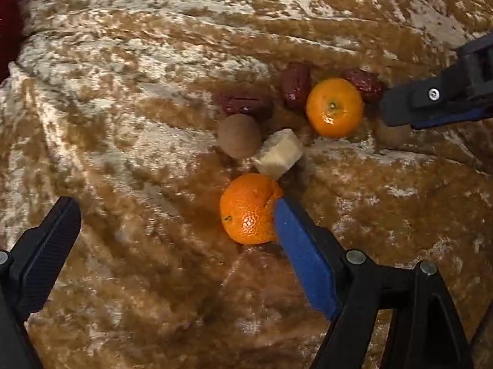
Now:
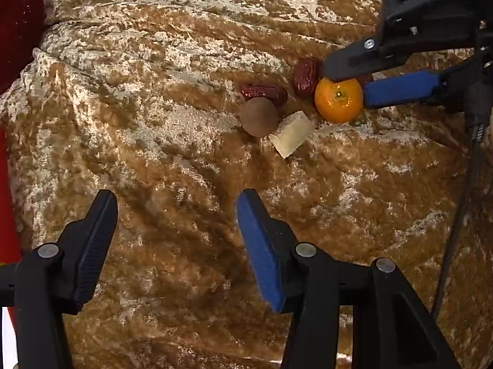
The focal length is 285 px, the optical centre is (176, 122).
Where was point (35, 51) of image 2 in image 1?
[10, 66]
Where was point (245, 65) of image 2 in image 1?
[226, 73]
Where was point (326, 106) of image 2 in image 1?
[319, 119]
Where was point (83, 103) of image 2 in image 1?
[51, 123]
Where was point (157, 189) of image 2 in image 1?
[127, 217]
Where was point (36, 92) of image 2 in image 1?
[9, 111]
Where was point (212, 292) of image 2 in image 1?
[184, 329]
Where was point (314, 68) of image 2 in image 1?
[306, 74]
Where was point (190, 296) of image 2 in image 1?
[160, 332]
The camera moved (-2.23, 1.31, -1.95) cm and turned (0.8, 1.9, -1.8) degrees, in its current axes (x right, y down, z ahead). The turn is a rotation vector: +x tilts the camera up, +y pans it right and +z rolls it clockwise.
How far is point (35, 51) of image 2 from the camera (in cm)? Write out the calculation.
Same point in image 1: (10, 66)
Lens distortion: too large to triangulate
Depth by eye ≈ 22.8 cm
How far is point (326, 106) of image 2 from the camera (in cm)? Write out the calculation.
Same point in image 1: (319, 119)
Lens distortion: too large to triangulate
Depth by eye ≈ 16.0 cm
